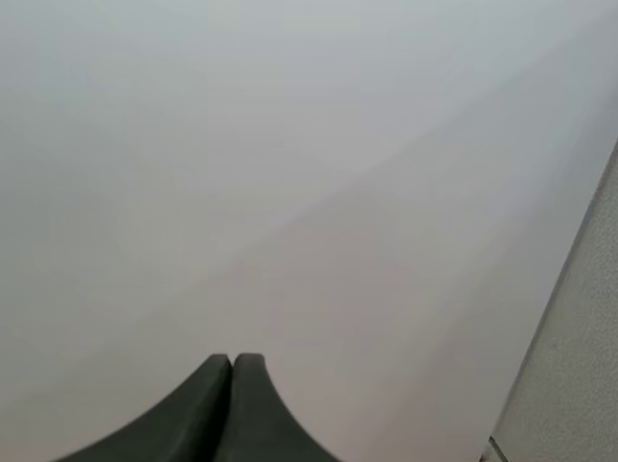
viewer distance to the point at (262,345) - 483 mm
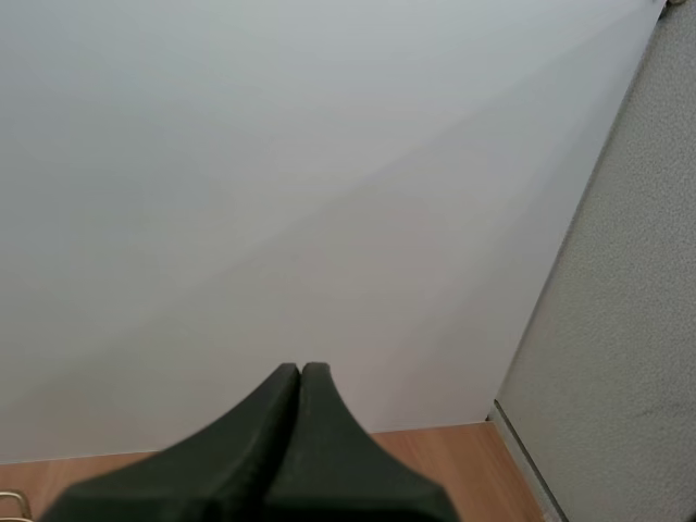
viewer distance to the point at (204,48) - 347 mm
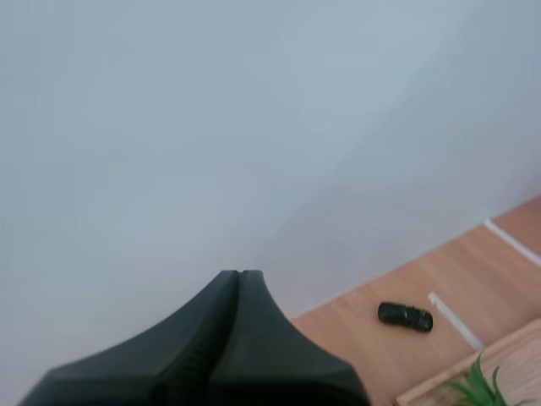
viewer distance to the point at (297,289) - 426 mm
